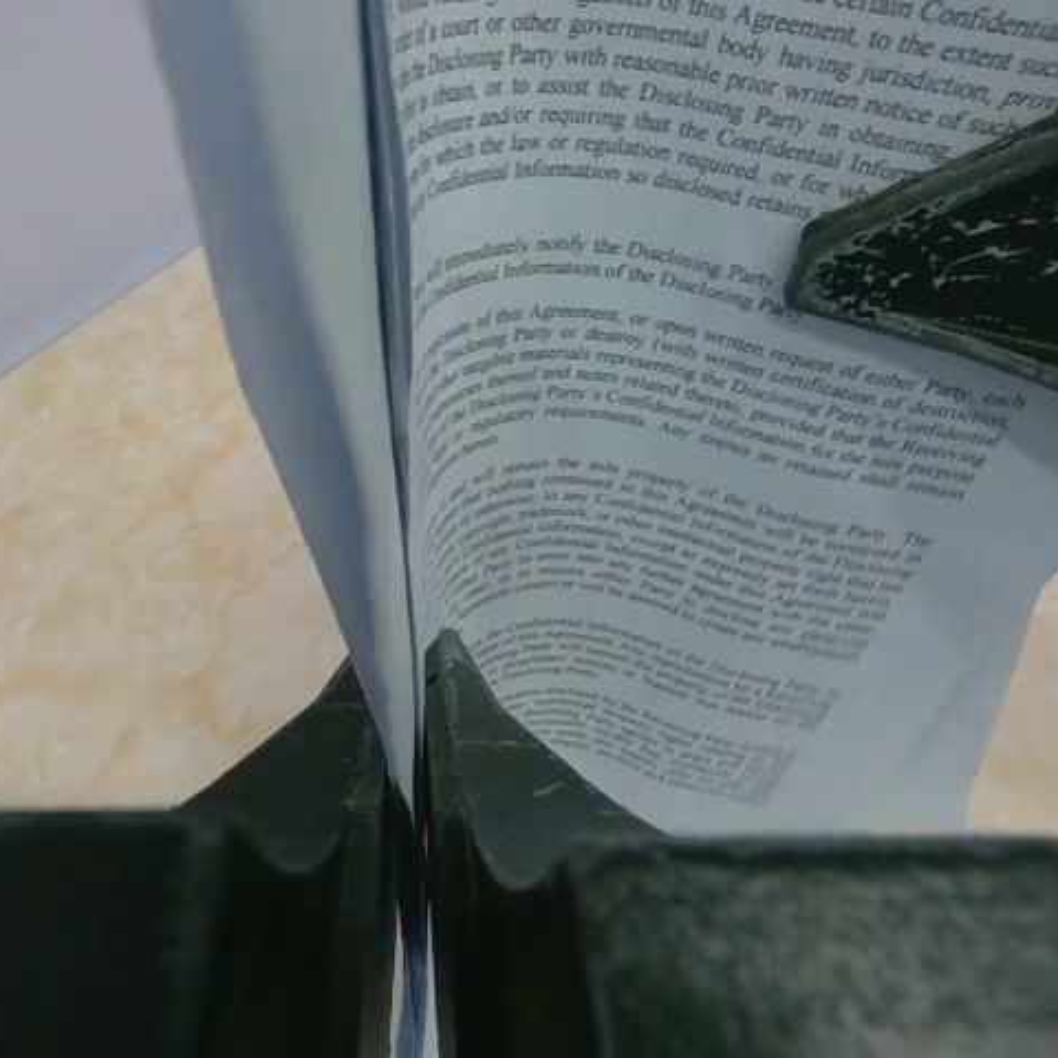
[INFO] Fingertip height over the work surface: 18.7 centimetres.
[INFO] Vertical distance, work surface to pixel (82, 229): 3.4 centimetres.
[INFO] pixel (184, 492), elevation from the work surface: 0.0 centimetres.
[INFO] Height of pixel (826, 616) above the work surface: 15.5 centimetres.
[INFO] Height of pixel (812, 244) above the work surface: 23.2 centimetres.
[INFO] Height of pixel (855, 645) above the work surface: 14.6 centimetres.
